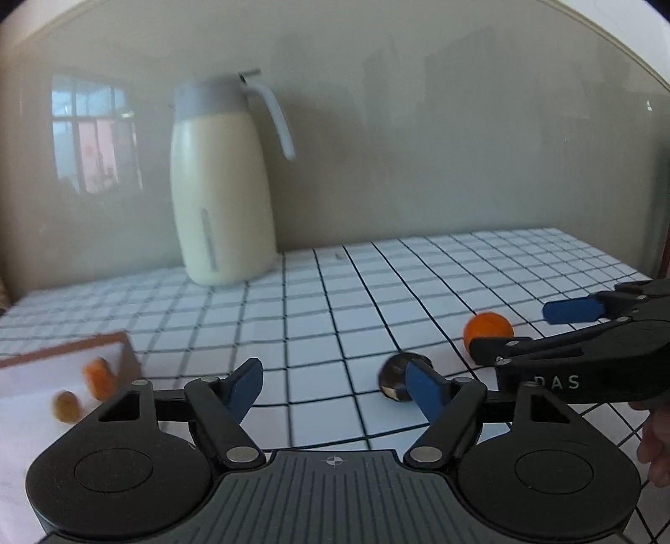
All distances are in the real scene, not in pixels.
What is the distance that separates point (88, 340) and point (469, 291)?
0.390m

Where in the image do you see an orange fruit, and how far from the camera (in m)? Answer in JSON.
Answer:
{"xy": [98, 377], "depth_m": 0.186}

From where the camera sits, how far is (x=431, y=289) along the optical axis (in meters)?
0.347

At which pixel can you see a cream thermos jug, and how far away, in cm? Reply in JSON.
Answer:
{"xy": [222, 184], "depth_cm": 33.2}

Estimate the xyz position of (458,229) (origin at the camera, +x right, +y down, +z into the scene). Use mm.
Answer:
(225, -108, 534)

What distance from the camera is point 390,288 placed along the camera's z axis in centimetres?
35.7

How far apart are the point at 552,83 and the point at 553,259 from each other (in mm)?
397

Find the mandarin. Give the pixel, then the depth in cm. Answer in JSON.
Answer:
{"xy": [487, 329], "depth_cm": 21.8}

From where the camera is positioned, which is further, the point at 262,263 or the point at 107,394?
the point at 262,263

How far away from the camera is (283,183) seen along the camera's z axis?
1.492 ft

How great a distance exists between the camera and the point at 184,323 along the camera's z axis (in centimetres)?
31.1

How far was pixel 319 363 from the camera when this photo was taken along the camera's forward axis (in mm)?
247

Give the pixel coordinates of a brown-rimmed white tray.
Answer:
(63, 347)

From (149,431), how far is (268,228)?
358 mm

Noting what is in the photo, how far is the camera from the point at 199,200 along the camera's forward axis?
332 mm

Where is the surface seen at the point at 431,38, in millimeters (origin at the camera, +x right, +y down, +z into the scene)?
(162, -418, 379)

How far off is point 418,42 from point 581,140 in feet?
1.442

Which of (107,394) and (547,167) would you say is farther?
(547,167)

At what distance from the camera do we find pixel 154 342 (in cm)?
27.9

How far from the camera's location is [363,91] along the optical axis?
0.412 m

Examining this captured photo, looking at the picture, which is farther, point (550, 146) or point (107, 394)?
point (550, 146)
